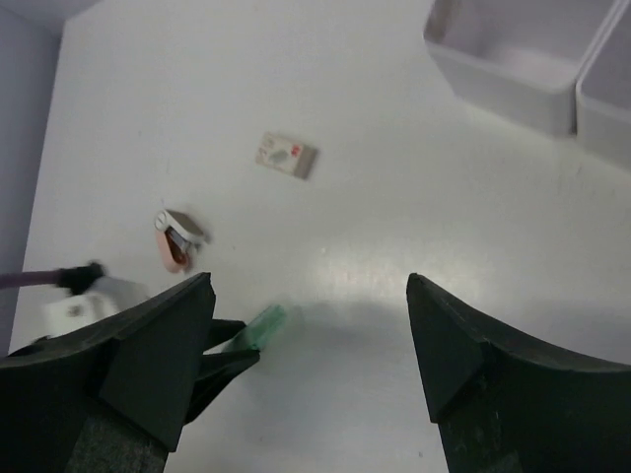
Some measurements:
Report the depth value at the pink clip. about 41.0 centimeters
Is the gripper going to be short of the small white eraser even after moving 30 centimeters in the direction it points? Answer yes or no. no
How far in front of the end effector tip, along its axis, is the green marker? about 7.6 centimeters
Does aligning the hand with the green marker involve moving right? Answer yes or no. no
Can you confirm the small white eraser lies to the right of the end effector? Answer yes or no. no
